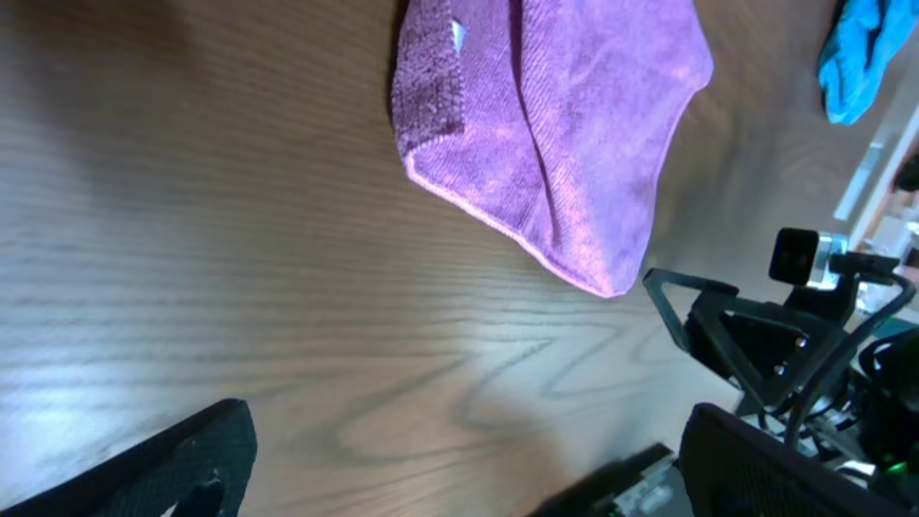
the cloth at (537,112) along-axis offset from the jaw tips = 5.9 inches
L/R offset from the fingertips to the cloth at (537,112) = right: 1.4 inches
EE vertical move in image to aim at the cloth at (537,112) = up
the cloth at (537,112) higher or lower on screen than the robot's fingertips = higher
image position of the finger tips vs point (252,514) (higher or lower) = higher
